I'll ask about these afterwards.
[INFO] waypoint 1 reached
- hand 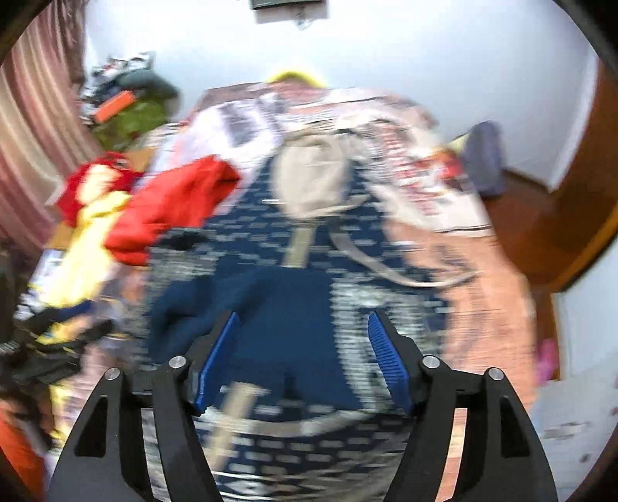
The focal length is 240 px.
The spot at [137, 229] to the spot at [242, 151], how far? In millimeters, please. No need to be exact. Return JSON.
{"answer_mm": 331}
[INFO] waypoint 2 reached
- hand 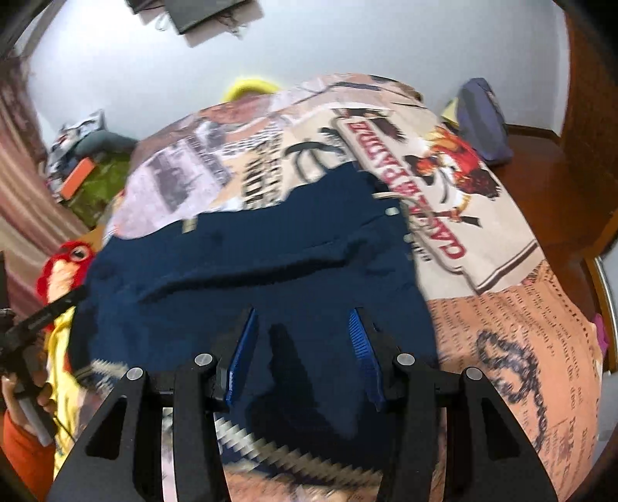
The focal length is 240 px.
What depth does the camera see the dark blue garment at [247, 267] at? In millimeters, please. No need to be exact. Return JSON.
{"answer_mm": 162}
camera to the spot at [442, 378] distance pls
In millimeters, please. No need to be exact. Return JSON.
{"answer_mm": 65}
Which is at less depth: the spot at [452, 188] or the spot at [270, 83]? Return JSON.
{"answer": "spot at [452, 188]"}
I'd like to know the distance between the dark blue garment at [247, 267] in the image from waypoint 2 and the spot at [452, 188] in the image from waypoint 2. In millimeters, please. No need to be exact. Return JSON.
{"answer_mm": 284}
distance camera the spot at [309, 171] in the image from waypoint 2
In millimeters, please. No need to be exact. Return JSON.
{"answer_mm": 313}
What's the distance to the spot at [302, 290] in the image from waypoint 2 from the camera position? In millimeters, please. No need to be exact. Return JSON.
{"answer_mm": 161}
